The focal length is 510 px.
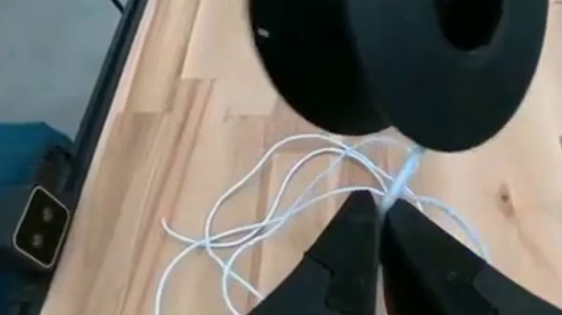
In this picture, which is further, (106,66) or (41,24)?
(41,24)

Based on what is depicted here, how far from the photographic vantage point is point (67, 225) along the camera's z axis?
371mm

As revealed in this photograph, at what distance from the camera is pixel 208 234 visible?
1.191ft

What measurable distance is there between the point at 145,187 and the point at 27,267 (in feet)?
0.299

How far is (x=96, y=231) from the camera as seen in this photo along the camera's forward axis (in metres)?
0.375

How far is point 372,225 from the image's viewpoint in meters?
0.087

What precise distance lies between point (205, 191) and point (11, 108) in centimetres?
128.3

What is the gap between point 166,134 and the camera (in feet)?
1.354

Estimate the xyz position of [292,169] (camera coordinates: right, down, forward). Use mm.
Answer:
(10, 8, 383)

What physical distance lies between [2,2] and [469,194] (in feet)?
5.828

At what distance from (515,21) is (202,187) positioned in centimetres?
30.4

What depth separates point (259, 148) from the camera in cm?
39.6

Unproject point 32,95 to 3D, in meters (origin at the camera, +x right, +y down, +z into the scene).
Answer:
(-0.690, -0.175, 1.476)

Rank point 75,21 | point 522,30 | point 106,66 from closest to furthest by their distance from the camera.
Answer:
point 522,30, point 106,66, point 75,21

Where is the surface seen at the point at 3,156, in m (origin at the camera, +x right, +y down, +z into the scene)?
(-0.303, -0.002, 0.589)

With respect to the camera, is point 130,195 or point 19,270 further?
point 130,195

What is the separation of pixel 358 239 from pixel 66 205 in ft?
1.096

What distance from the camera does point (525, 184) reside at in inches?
13.93

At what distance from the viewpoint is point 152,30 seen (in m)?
0.477

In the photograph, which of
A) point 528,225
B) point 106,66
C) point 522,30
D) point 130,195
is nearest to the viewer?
point 522,30

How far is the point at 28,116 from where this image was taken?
1439 mm

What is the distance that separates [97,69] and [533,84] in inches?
52.87

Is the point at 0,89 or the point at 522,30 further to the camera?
the point at 0,89
